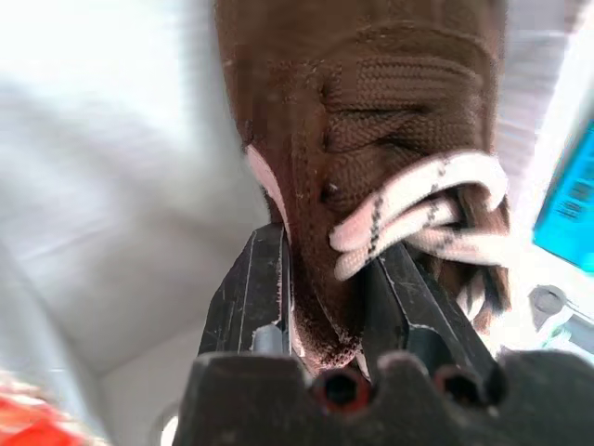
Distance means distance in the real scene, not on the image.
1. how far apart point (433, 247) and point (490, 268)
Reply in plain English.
I'd say 1.3 centimetres.
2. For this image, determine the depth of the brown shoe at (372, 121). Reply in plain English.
That's 8.1 centimetres.
